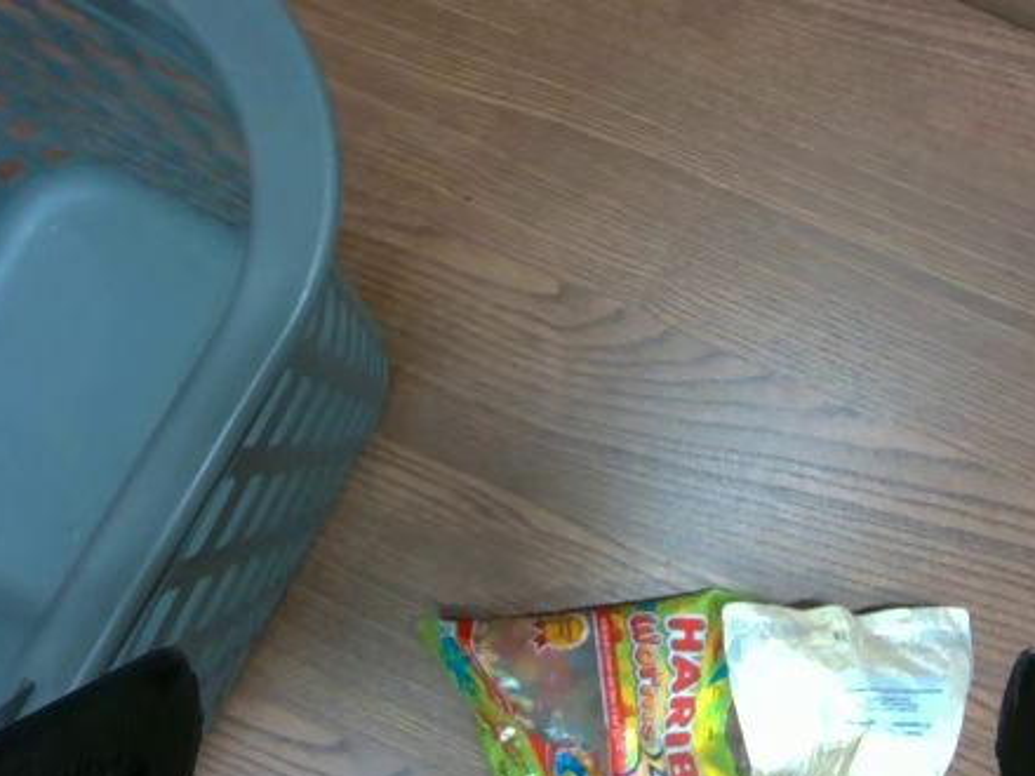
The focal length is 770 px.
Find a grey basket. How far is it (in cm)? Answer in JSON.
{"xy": [109, 356], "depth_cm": 43.3}
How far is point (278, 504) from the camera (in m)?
0.290
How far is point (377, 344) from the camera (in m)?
0.361
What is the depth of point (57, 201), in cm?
43.8
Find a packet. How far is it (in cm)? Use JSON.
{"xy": [852, 683], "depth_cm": 38.5}
